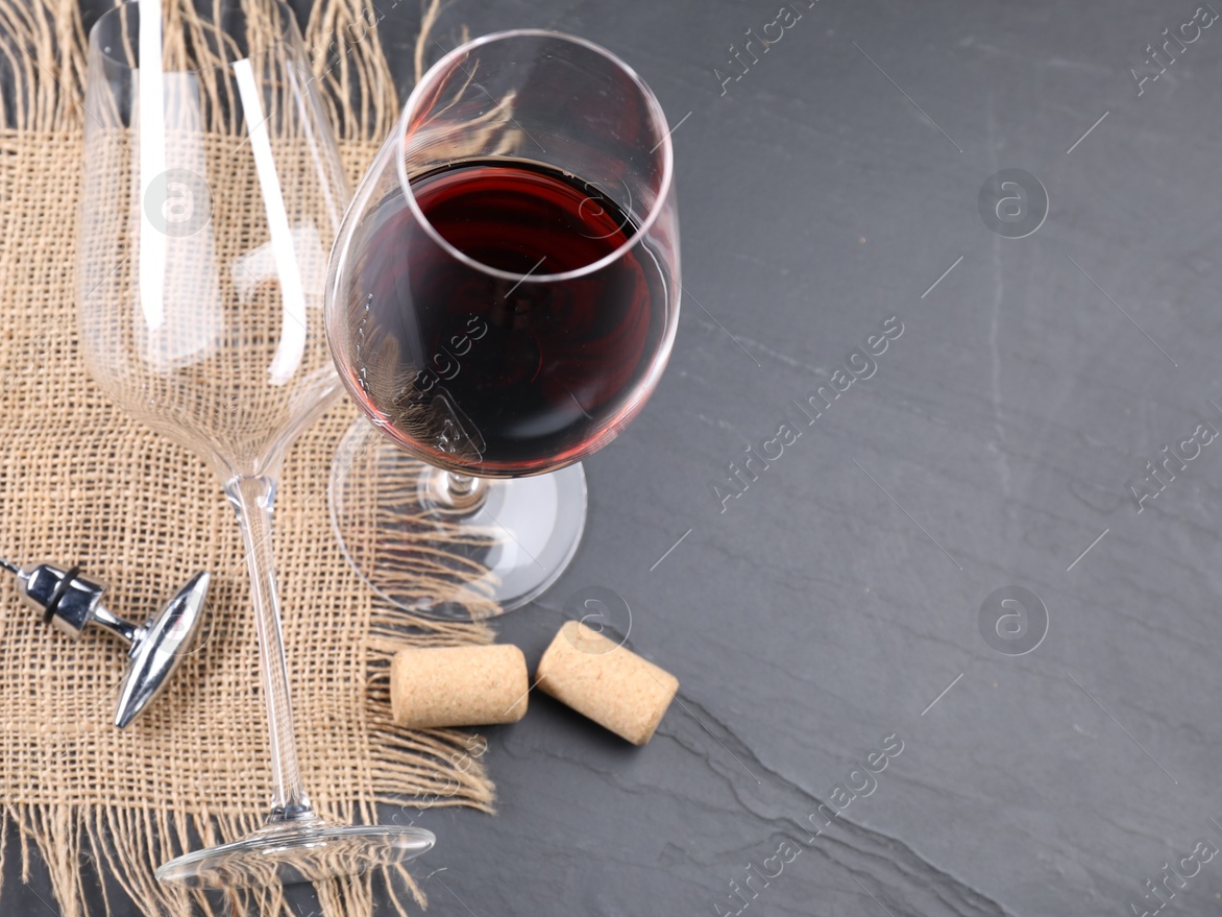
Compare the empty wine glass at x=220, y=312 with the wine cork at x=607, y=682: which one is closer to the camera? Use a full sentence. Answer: Weighing the empty wine glass at x=220, y=312 against the wine cork at x=607, y=682 for camera distance, the nearer is the empty wine glass.
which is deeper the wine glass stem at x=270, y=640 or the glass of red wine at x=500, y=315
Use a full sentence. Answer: Seen from the camera, of the wine glass stem at x=270, y=640 and the glass of red wine at x=500, y=315 the further one is the wine glass stem.
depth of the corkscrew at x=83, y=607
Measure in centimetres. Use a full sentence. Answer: The distance between the lens and the corkscrew at x=83, y=607 is 50.0 centimetres.
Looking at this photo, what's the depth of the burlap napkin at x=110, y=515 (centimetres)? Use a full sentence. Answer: The camera sees the burlap napkin at x=110, y=515 at a depth of 52.2 centimetres.
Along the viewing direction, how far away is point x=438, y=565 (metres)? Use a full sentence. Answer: The camera sees point x=438, y=565 at a depth of 0.522 metres.
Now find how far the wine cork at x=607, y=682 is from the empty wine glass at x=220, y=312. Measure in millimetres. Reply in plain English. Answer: Straight-line distance, the empty wine glass at x=220, y=312 to the wine cork at x=607, y=682: 171 millimetres.
